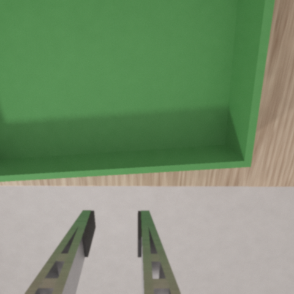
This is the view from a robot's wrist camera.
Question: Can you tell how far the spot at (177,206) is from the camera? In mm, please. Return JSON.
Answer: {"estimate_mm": 1191}

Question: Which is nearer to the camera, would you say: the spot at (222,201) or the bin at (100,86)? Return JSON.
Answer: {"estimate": "bin at (100,86)"}

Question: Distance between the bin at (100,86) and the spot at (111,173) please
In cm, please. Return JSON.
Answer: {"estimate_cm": 9.7}

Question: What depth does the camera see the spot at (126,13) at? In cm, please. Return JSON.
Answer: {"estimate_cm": 19.0}

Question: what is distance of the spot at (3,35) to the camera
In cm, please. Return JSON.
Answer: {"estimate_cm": 19.3}

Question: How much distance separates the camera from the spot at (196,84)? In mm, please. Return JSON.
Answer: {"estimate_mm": 217}

